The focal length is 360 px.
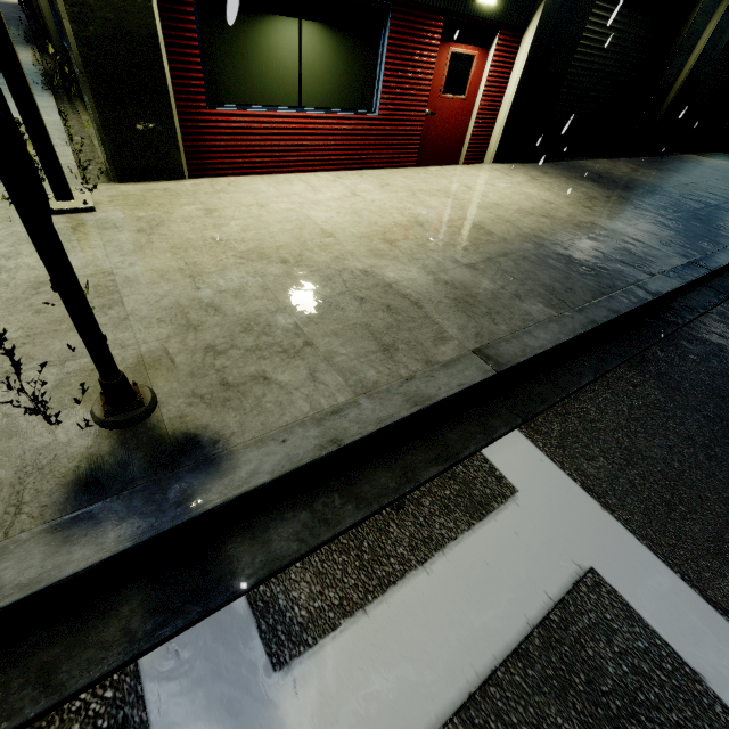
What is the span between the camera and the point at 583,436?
3.12 meters

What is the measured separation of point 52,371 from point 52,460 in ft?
2.61

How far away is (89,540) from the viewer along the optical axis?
5.91 ft

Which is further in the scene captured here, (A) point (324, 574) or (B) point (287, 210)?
(B) point (287, 210)

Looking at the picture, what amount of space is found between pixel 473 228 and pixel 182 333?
4521 millimetres

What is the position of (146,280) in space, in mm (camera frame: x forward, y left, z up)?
(3518, 2105, 808)

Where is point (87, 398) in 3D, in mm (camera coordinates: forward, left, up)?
(2441, 1858, -225)

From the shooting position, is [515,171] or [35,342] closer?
[35,342]

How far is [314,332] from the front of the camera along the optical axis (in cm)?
327

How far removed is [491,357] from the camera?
3291mm

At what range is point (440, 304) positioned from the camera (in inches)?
153

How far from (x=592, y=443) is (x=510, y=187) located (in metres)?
6.46

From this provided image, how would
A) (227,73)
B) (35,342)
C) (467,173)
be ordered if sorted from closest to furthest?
(35,342) < (227,73) < (467,173)

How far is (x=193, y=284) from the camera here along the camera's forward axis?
11.7 feet

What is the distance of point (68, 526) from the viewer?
6.02ft

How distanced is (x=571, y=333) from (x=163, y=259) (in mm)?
4324

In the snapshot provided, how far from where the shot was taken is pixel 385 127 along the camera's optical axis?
708 cm

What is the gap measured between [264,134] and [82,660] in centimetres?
673

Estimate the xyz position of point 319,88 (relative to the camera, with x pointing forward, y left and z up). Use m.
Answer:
(6.13, 0.76, 4.65)

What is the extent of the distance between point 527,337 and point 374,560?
2.55 meters

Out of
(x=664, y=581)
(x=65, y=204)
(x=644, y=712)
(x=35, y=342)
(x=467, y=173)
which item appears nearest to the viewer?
(x=644, y=712)

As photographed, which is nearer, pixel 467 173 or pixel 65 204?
pixel 65 204

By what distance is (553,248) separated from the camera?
545 cm
